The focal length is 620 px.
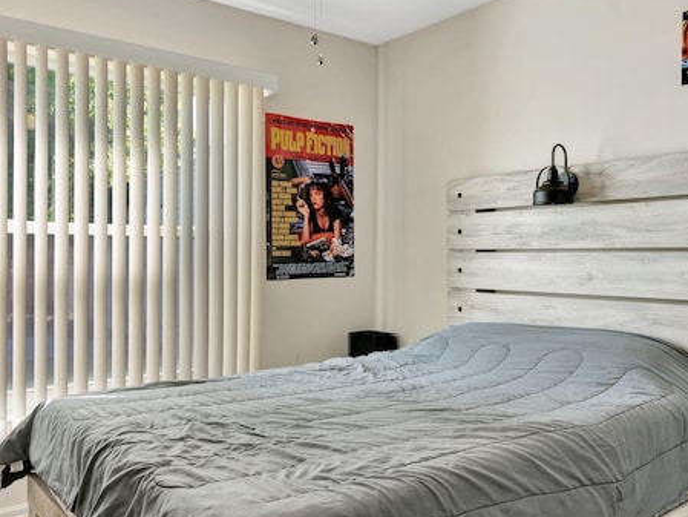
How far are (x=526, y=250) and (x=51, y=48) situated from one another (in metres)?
2.35

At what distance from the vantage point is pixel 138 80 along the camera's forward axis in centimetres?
302

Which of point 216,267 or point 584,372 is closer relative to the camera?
point 584,372

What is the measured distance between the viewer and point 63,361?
2.83m

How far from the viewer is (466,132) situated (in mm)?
3435

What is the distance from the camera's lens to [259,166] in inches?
134

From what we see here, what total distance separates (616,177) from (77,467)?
2.30 metres

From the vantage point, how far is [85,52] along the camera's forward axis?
113 inches

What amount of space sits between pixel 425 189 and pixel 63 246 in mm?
1964

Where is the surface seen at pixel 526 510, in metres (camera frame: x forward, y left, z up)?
(1.36, -0.41, -0.57)

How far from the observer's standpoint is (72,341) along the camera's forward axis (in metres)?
2.88

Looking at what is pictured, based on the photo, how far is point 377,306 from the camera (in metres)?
4.01

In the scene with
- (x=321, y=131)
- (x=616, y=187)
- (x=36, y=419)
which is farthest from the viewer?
(x=321, y=131)

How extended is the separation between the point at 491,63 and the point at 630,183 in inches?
43.8

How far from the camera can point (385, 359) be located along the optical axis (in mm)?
2742

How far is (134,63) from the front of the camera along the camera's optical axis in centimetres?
299

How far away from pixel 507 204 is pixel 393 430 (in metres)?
1.76

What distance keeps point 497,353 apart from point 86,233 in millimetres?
1914

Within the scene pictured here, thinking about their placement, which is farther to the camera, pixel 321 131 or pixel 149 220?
pixel 321 131

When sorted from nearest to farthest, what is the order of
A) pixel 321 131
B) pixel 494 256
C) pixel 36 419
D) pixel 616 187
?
pixel 36 419, pixel 616 187, pixel 494 256, pixel 321 131

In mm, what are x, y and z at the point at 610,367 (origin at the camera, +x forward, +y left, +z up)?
(2224, -985, -401)

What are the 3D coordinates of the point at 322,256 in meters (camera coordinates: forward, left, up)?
(3.74, 0.13, 0.01)

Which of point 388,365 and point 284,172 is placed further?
point 284,172
